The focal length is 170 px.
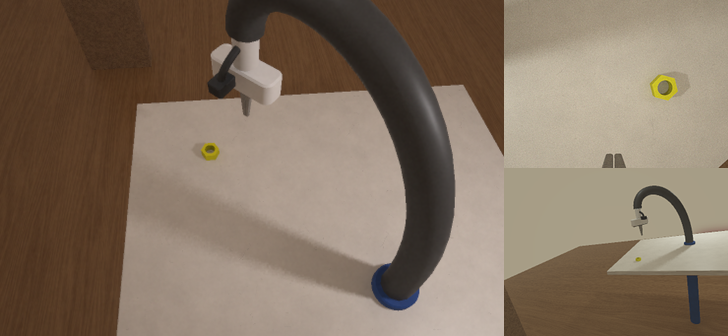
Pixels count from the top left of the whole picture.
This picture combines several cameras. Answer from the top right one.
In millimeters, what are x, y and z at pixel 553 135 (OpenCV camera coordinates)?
(-112, 93, 306)

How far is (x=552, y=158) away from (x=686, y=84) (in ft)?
0.904

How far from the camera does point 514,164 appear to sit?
31.0 centimetres

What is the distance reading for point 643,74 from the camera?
299 mm

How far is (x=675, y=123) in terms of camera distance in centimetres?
30.6

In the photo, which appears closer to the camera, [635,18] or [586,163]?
[635,18]

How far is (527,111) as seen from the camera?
302 millimetres

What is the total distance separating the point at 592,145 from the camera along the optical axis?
308mm

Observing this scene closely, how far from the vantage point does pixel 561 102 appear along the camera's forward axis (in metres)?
0.301

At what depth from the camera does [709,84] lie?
301mm

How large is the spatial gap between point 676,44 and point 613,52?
0.112m

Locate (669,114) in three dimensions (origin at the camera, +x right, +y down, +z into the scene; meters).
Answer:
(0.096, 0.055, 0.305)

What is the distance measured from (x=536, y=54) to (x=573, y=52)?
2.54 inches

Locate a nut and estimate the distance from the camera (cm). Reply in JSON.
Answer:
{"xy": [670, 90], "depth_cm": 28.9}

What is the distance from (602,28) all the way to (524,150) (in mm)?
259

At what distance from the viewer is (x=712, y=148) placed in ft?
1.019
